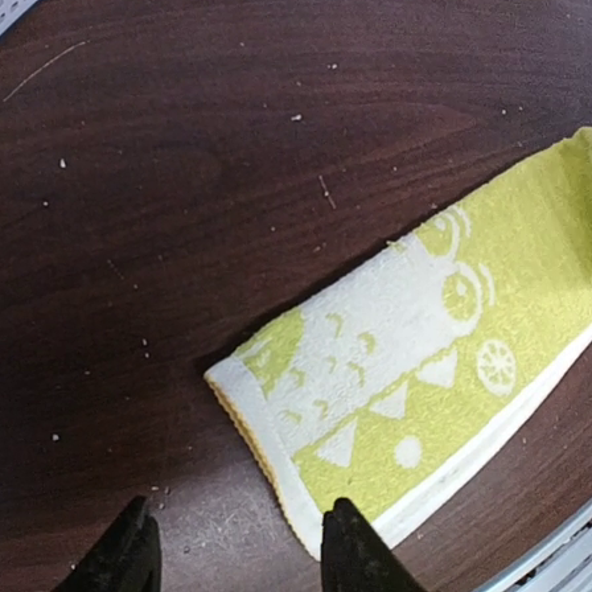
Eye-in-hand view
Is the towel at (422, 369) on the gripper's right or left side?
right
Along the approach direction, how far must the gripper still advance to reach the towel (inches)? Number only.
4.2
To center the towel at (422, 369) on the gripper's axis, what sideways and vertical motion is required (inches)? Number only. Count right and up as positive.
3.5, -1.3
